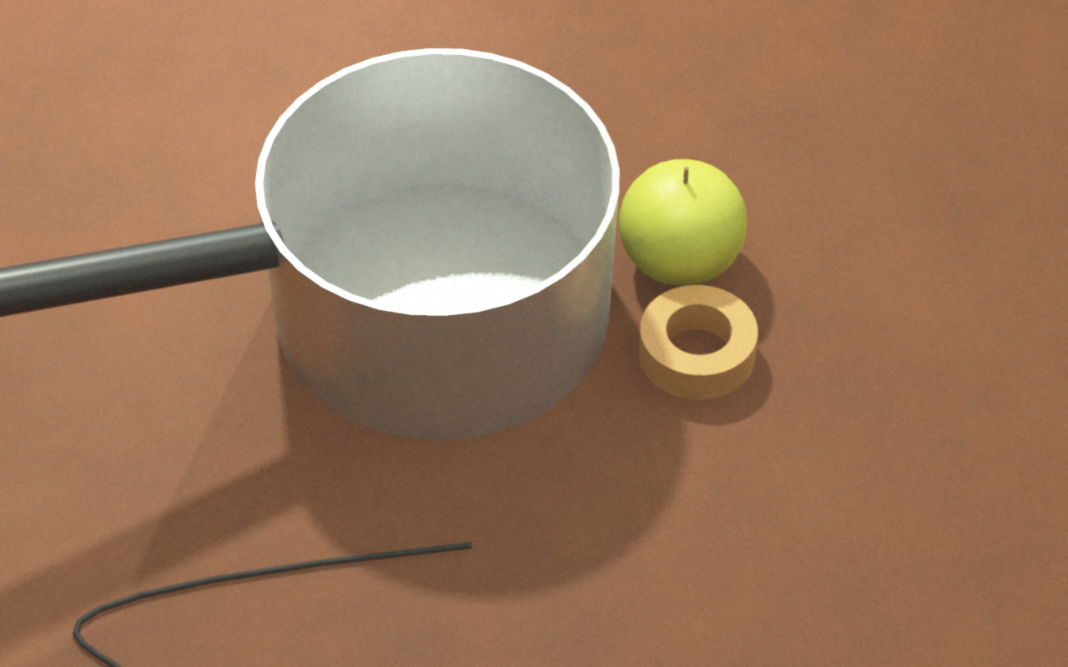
- The roll of tape — how wide is it in reality? (in m)
- 0.06 metres wide.
- What's the range from the camera to the pot? (in m)
- Estimated at 1.43 metres.
- Checking: how far is the roll of tape near [694, 368] from the pot near [413, 230]? (in m)
- Around 0.17 metres, point to point.
